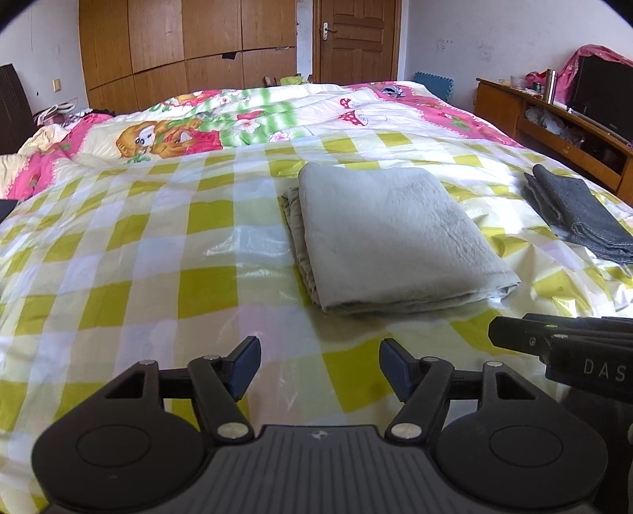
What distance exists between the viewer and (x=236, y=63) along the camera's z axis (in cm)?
171.5

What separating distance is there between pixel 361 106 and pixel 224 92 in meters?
0.555

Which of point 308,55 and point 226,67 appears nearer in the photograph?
point 226,67

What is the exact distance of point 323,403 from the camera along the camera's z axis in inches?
6.81

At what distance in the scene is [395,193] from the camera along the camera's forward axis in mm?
349

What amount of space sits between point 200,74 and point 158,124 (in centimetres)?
155.3

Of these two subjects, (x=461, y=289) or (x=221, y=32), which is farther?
(x=221, y=32)

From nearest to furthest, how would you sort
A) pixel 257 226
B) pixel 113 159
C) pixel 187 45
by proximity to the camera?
pixel 257 226 < pixel 113 159 < pixel 187 45

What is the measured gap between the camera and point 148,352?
0.204 metres

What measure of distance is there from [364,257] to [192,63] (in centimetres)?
226.5

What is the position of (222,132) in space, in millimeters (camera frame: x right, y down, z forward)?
(-210, -311, 570)

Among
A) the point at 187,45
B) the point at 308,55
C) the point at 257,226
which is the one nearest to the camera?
the point at 257,226

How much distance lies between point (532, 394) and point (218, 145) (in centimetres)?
63.8

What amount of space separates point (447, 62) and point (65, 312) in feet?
9.402

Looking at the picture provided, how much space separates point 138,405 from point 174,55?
2.400 metres

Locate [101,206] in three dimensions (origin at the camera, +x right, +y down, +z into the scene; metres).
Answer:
(-0.334, -0.105, 0.356)

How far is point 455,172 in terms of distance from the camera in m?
0.438

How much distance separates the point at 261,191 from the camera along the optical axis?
37.5cm

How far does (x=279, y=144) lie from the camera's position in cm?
54.9

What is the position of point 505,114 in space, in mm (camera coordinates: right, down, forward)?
(986, -848, 1157)

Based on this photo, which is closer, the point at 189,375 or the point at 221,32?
the point at 189,375

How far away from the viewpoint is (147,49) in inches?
55.02

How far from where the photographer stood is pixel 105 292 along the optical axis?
0.803ft
